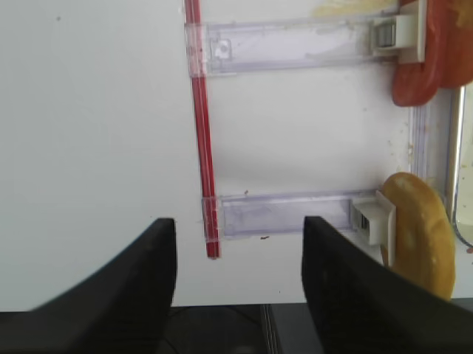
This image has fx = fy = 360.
- the red strip lateral offset from jaws: 2.2 cm to the left
- fingertip advance needed to reach the red strip: 16.0 cm
